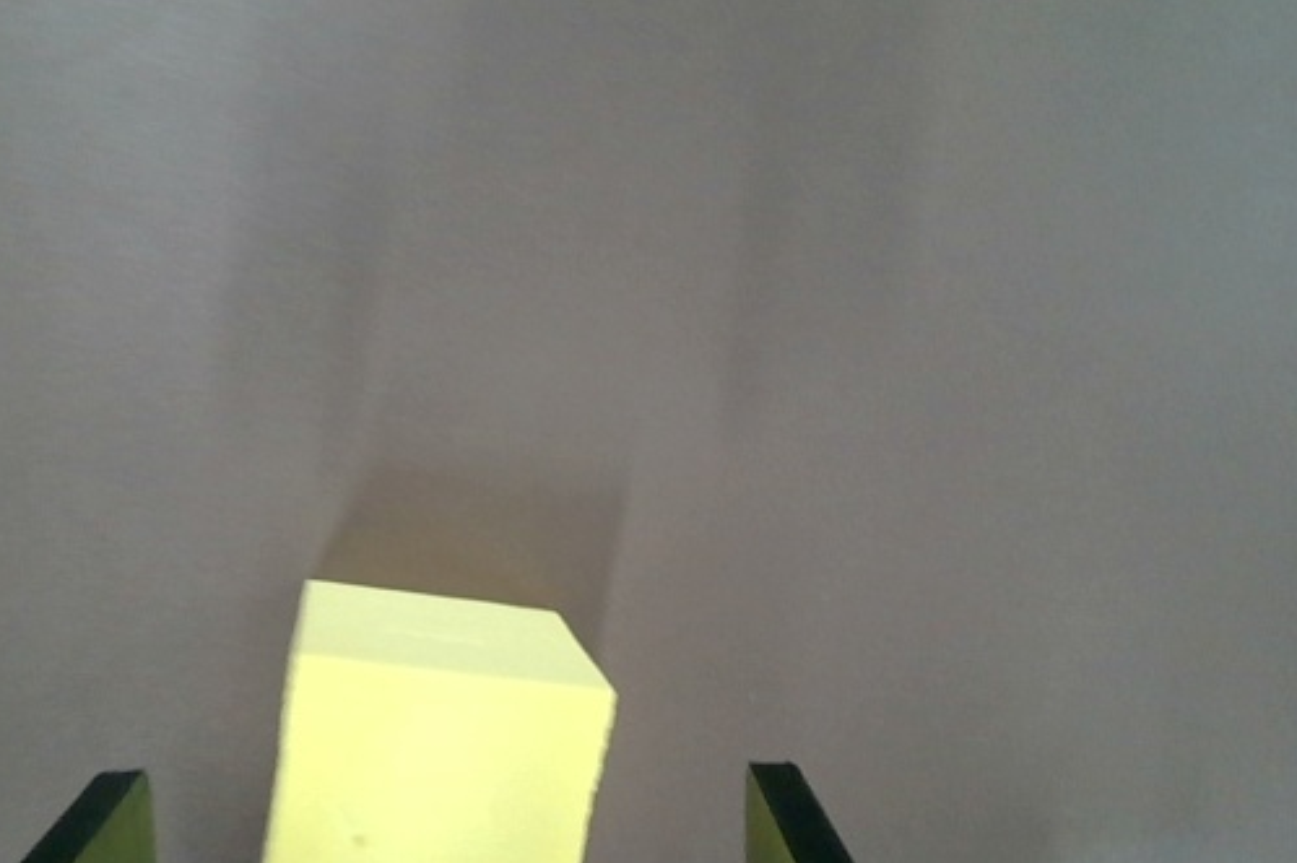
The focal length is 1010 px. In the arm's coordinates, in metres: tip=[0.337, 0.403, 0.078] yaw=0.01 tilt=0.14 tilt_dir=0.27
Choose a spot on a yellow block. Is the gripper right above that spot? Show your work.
Yellow block: at (448, 723)
Going straight down, the gripper lands at: (438, 723)
Gap right in the picture ≈ 0.001 m
Gap up in the picture ≈ 0.000 m
Picture right, in the arm's axes = (cos(yaw), sin(yaw)) = (cos(0.01), sin(0.01)) = (1.000, 0.010)
Picture up, in the arm's axes = (-sin(yaw), cos(yaw)) = (-0.010, 1.000)
Move = gap right · picture right + gap up · picture up = 0.001 · (1.000, 0.010) + 0.000 · (-0.010, 1.000) = (0.001, 0.000) m
New position = tip + move = (0.337, 0.403) + (0.001, 0.000) = (0.338, 0.403) m
Distance to move = √(0.001² + 0.000²) = 0.001 m
Lined up (within 0.02 m)? 0.001 < 0.02, so yes
